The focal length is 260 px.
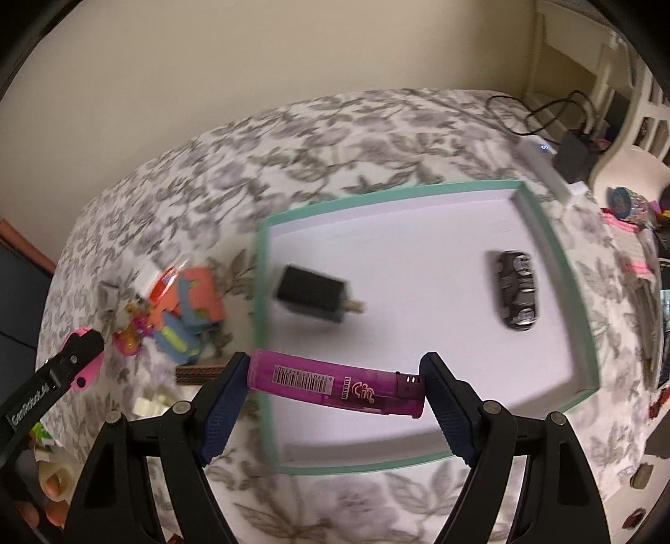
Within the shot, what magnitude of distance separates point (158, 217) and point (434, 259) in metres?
0.407

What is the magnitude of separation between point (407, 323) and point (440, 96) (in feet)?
1.360

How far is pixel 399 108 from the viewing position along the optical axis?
32.7cm

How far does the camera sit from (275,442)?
0.552ft

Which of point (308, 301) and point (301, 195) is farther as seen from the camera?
point (301, 195)

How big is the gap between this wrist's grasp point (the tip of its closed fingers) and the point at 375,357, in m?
0.079

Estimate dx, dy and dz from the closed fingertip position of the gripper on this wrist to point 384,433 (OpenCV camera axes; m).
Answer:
(0.038, 0.076, 0.044)

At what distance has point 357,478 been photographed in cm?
16.2

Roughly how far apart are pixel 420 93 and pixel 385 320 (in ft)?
1.356

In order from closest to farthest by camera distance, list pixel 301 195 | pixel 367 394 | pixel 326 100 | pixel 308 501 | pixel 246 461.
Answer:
pixel 367 394, pixel 308 501, pixel 246 461, pixel 301 195, pixel 326 100

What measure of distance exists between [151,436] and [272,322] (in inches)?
6.72

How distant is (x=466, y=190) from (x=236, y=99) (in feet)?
1.487

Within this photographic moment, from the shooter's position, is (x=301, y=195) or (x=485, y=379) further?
(x=301, y=195)

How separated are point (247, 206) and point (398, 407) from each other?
281 mm

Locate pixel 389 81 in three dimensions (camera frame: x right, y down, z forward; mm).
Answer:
(108, -398, 369)

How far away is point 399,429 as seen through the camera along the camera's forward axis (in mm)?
172

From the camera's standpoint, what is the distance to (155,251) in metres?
0.307

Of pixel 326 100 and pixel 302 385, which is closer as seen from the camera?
pixel 302 385

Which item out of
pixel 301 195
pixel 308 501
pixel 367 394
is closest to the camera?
pixel 367 394

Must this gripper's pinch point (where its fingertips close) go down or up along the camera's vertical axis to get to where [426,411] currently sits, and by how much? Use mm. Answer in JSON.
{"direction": "down", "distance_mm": 59}

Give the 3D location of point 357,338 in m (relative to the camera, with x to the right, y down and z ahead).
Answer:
(0.019, 0.041, 0.207)

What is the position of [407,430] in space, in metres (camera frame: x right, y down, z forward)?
(0.057, 0.110, 0.170)

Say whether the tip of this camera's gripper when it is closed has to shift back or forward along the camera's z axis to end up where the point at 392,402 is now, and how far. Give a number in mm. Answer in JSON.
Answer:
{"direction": "back", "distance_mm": 31}

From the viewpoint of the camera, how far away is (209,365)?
224mm

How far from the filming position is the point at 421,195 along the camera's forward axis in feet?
0.757

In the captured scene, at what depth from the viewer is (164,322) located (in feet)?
0.758

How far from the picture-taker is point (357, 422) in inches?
7.10
